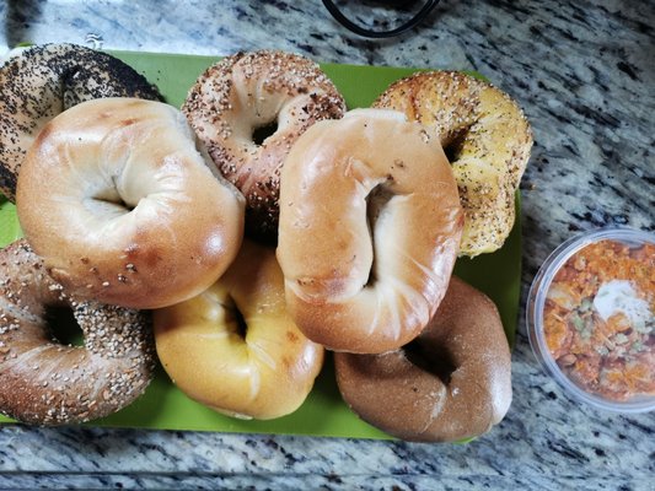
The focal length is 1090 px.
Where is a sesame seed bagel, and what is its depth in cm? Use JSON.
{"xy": [368, 230], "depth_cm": 56.9}
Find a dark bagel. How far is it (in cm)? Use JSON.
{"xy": [436, 375], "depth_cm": 64.1}
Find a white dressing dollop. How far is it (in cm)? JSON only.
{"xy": [622, 302], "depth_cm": 64.6}
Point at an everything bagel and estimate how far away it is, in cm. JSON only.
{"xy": [253, 109], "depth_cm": 63.0}
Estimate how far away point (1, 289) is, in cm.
61.9
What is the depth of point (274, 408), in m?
0.613
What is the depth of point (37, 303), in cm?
62.7
